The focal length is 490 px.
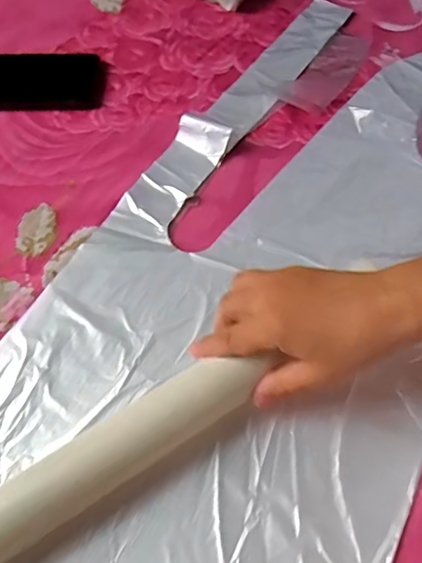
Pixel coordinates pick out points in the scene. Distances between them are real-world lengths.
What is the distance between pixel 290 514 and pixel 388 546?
0.202 feet

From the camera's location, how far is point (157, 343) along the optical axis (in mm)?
376

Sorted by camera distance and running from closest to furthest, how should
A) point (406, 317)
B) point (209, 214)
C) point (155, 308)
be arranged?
point (406, 317) < point (155, 308) < point (209, 214)

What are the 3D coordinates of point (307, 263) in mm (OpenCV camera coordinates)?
(80, -16, 403)

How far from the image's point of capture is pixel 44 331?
0.381 m

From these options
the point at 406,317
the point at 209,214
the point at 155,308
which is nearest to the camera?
the point at 406,317

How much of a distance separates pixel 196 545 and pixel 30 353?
0.176 metres

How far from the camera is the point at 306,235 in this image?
418mm

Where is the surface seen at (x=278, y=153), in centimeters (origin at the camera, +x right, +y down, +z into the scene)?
(6.5, -12.4, 46.6)

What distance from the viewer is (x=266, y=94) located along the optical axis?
0.488m

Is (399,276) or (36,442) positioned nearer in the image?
(399,276)

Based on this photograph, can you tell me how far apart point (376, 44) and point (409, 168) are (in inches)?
7.24

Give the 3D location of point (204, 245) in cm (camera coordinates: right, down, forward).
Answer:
(-0.5, -3.1, 41.5)

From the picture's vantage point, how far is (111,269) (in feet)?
1.331

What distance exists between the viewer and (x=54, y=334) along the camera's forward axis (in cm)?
38.0

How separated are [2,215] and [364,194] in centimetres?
32.2

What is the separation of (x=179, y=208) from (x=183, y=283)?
0.244 ft

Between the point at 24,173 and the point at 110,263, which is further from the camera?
the point at 24,173

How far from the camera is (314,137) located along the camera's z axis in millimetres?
465

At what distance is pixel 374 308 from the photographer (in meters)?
0.280

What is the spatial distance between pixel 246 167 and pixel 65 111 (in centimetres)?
19.6

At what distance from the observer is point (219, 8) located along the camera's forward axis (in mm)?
568

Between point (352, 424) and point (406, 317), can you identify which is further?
point (352, 424)
